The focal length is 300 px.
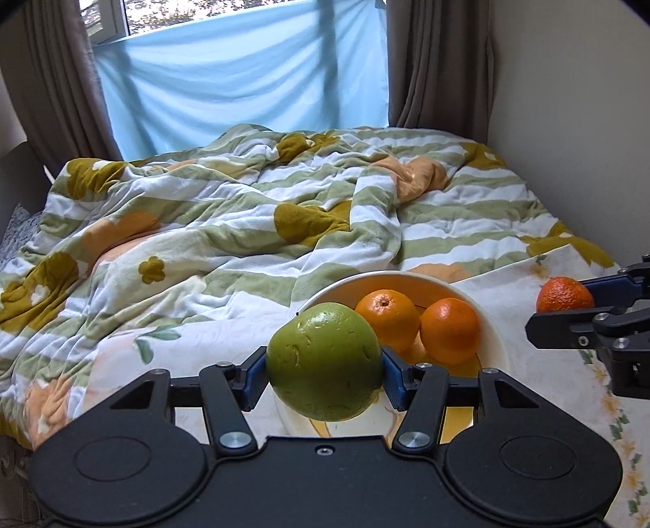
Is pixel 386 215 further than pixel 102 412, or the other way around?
pixel 386 215

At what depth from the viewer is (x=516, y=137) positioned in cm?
90.3

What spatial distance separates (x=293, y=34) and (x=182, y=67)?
500mm

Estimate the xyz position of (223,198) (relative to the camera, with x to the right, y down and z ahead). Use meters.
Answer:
(-0.267, -0.224, 0.747)

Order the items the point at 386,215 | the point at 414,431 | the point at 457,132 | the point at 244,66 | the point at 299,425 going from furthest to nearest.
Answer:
the point at 457,132 → the point at 244,66 → the point at 386,215 → the point at 299,425 → the point at 414,431

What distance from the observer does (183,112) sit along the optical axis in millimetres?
1116

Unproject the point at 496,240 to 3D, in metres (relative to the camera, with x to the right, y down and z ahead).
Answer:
(0.363, -0.091, 0.565)

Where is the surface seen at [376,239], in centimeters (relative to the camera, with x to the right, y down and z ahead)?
(9.5, -8.3, 55.3)

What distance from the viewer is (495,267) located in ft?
1.687

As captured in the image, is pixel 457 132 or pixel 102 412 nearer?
pixel 102 412

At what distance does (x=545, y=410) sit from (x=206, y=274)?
0.643 metres

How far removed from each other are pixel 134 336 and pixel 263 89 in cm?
122.7

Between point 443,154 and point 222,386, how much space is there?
96.3 centimetres

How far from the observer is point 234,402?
0.252 ft

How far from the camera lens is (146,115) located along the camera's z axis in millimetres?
1079

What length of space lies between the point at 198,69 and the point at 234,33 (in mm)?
221

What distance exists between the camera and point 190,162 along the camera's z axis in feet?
2.847

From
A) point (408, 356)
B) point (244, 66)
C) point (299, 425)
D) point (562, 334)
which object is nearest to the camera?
point (562, 334)

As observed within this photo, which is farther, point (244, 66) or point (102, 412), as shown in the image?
point (244, 66)

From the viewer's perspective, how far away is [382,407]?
9.11 inches

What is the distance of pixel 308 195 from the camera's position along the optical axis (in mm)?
784

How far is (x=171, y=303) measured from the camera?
0.567m

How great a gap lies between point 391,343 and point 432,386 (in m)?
0.153
